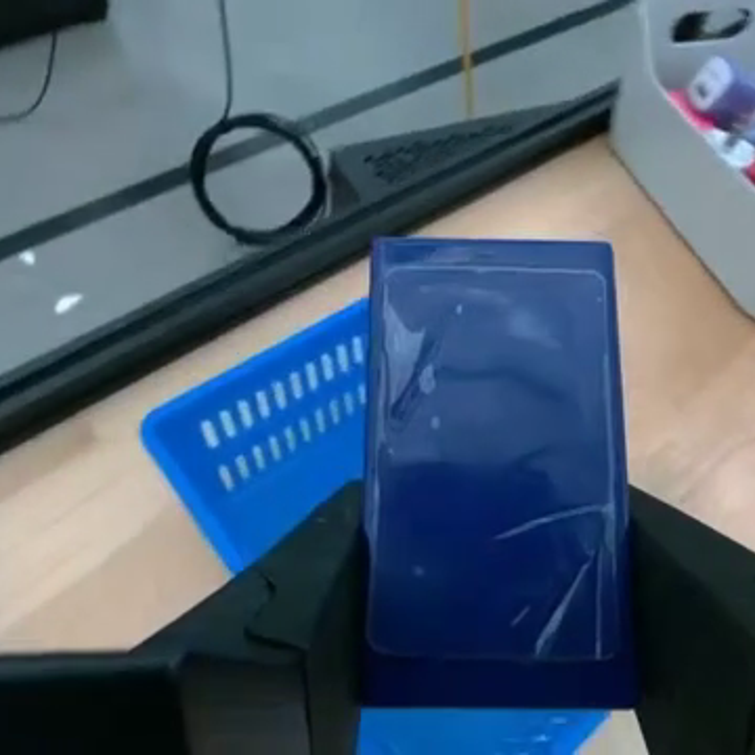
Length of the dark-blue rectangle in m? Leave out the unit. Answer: 0.061
